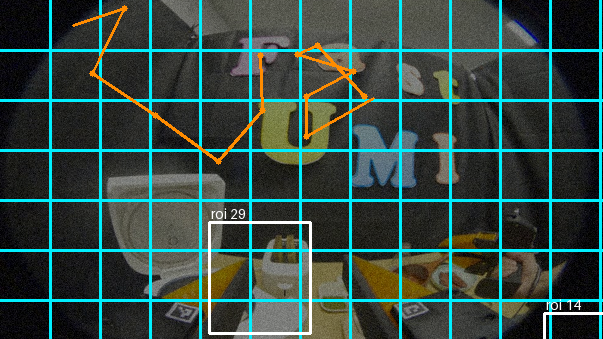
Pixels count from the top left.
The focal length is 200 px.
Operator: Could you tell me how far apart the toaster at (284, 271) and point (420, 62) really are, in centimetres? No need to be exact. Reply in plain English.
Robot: 140 cm
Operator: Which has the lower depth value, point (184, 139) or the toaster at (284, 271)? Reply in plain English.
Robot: Looks like the toaster at (284, 271).
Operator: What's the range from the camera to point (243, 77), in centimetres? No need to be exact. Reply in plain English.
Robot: About 88 cm from the camera.
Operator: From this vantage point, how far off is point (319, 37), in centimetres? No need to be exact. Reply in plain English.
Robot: Its depth is about 91 cm.
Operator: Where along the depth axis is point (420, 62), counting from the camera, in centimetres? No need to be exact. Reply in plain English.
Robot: It's 88 cm away.
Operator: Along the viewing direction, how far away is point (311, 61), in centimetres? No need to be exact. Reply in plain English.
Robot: Its depth is about 91 cm.
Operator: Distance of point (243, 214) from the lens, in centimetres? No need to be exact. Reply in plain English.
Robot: I'd say 85 cm.
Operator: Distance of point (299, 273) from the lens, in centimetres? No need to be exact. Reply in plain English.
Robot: About 45 cm.
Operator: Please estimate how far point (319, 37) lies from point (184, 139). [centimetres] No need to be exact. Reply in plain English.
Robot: 100 cm
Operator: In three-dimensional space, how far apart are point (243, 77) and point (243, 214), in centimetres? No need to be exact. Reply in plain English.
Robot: About 78 cm, straight-line.
